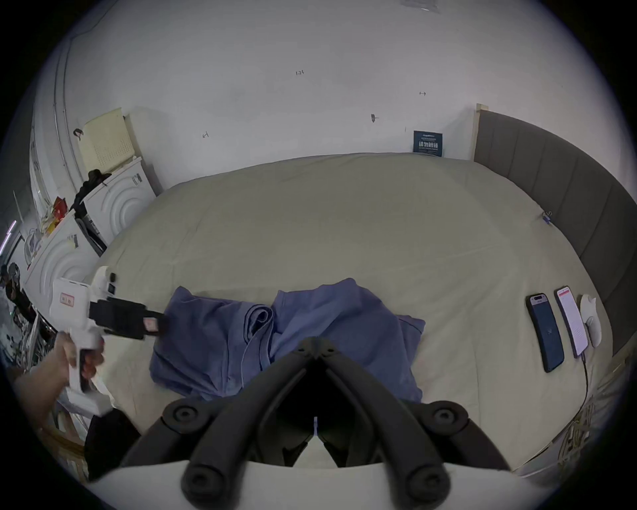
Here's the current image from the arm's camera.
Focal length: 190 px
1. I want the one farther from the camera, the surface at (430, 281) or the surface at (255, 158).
The surface at (255, 158).
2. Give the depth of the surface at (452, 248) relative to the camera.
Around 308 mm.
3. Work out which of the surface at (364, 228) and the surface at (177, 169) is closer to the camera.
The surface at (364, 228).
